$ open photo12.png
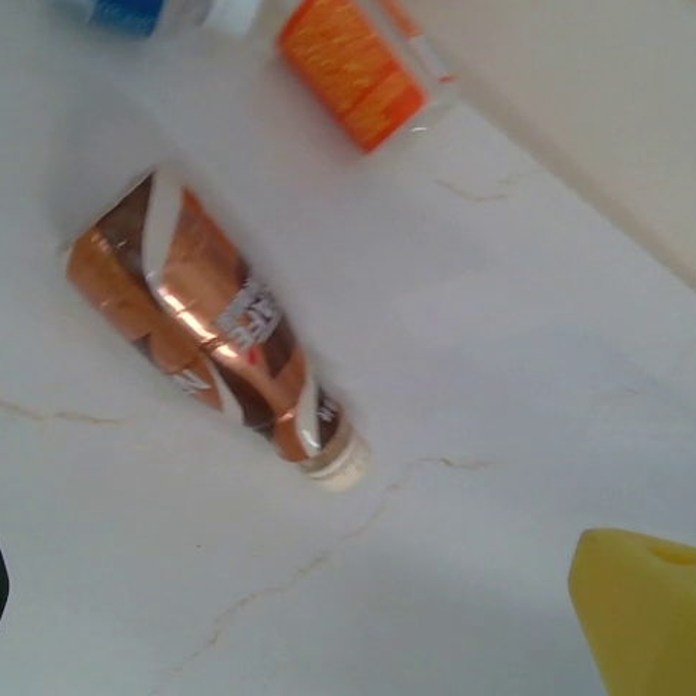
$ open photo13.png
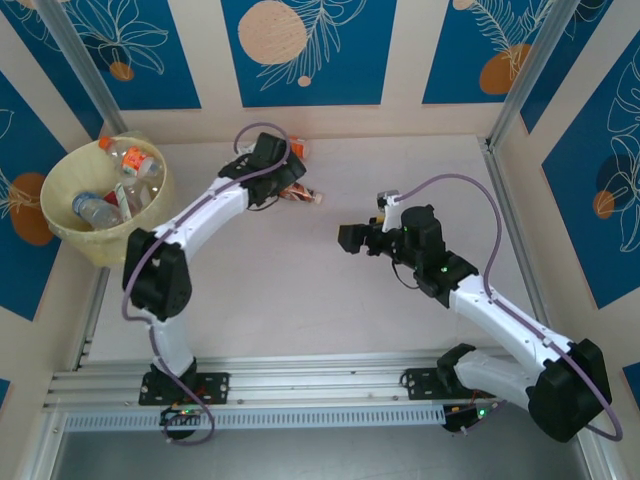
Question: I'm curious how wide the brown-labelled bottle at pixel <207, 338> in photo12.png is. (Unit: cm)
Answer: 5.1

